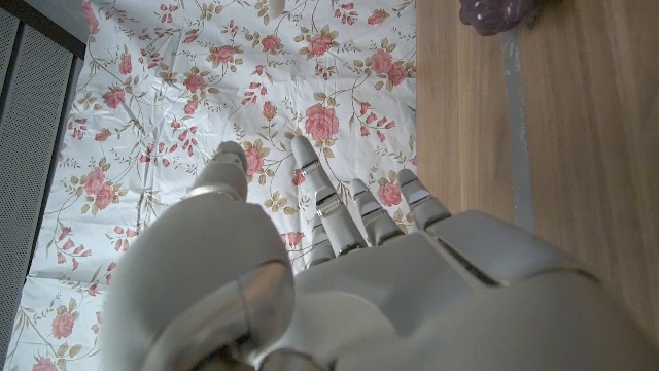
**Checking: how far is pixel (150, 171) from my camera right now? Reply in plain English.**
It's 538 mm away.

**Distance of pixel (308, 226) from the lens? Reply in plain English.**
Roughly 484 mm.

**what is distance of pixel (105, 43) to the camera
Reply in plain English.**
That's 621 mm.

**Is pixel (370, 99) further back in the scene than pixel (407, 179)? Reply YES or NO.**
YES

